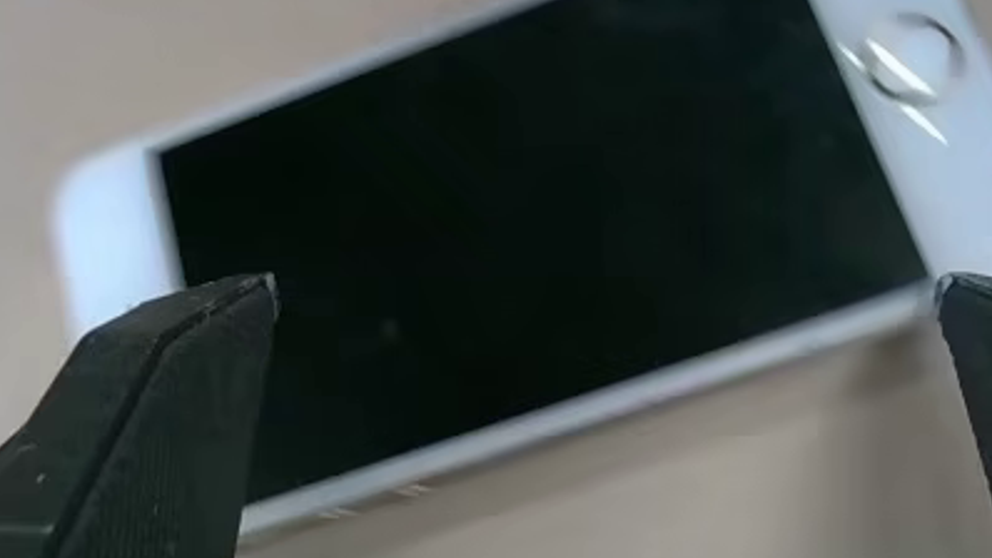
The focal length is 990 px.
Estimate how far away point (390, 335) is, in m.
0.114
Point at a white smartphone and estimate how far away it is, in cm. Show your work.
Pixel: (694, 163)
Edges: (473, 16), (619, 414)
Apparent size = √((619 − 473)² + (414 − 16)²) = 424 px
Physical size ≈ 5.2 cm
Distance from the camera = focal length × physical size / apparent size = 990 × 5.2 / 424 = 12.1 cm
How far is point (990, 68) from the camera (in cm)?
10.8
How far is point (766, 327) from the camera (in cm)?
10.6
